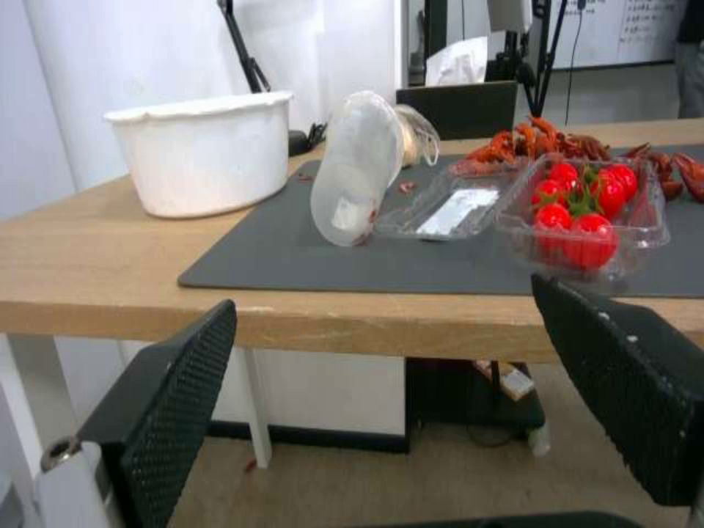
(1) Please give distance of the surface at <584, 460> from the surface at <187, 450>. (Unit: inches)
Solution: 52.9 in.
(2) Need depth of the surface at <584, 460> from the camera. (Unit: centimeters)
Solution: 111.4 cm.
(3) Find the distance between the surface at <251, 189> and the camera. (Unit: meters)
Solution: 0.428 m.
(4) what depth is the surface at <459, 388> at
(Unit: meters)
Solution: 1.242 m.
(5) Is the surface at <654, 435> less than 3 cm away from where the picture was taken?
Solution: No.
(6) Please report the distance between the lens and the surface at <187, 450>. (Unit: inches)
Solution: 3.4 in.
